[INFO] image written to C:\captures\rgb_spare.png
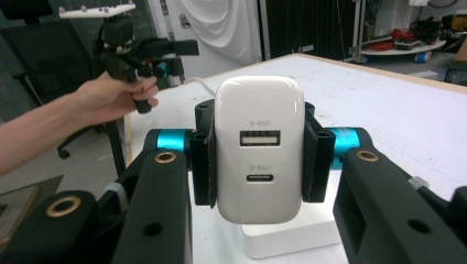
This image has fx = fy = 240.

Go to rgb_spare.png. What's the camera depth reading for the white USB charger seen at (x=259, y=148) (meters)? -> 0.094 m.
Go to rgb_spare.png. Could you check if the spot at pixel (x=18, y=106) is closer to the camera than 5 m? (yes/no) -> Yes.
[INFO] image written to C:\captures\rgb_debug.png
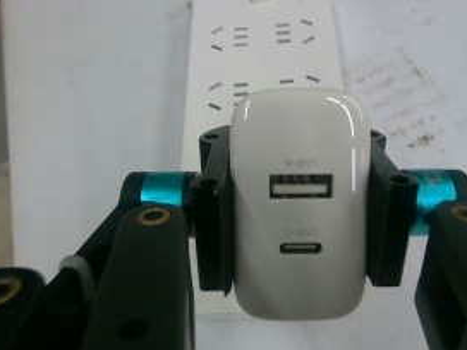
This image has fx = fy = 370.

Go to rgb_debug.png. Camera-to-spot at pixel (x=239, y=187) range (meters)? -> 0.095 m.
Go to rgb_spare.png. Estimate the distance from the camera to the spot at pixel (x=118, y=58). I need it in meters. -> 0.316 m.
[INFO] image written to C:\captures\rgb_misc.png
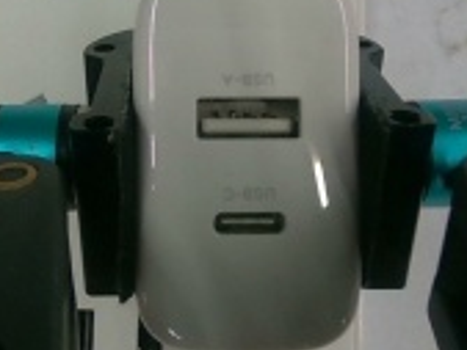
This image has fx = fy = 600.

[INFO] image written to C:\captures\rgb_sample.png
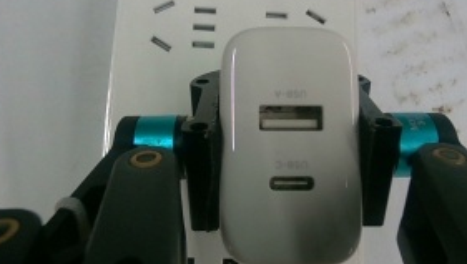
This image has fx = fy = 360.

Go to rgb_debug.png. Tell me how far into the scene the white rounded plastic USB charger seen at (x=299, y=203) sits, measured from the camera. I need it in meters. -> 0.093 m.
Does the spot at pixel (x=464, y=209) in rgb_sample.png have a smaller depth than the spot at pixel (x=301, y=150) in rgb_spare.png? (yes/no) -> Yes.
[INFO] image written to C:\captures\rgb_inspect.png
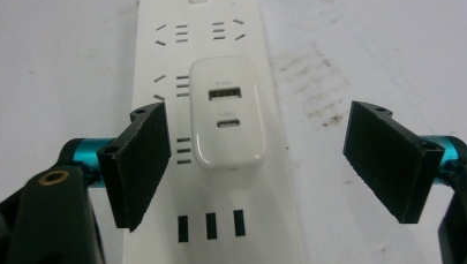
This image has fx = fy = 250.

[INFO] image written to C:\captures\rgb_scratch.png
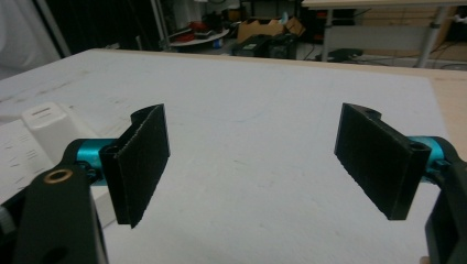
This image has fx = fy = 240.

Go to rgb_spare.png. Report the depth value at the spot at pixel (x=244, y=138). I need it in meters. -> 0.094 m.
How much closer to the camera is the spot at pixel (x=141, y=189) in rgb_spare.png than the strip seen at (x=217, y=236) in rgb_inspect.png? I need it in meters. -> 0.061 m.
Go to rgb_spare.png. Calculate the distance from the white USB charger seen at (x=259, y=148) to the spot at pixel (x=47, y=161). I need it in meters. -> 2.232 m.
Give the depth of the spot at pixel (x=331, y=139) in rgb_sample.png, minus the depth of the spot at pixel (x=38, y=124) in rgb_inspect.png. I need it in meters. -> -0.088 m.
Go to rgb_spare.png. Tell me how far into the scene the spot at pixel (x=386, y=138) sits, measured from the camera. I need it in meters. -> 0.307 m.
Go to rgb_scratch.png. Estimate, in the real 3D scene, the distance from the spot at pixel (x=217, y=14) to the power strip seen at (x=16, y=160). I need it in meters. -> 3.403 m.
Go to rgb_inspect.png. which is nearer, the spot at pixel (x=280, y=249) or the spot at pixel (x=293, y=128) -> The spot at pixel (x=280, y=249).
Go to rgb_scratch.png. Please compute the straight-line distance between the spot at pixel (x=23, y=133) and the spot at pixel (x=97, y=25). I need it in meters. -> 1.180 m.
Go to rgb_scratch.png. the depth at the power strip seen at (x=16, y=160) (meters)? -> 0.225 m.
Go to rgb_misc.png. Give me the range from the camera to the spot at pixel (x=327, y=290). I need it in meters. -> 0.096 m.
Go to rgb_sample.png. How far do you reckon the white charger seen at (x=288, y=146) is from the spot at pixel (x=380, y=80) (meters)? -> 0.088 m.
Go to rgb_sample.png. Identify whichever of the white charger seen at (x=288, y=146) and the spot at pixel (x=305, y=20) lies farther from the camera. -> The spot at pixel (x=305, y=20).
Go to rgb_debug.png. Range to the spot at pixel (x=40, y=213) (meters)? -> 0.225 m.
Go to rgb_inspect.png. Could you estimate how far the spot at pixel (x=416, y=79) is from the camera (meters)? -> 0.192 m.
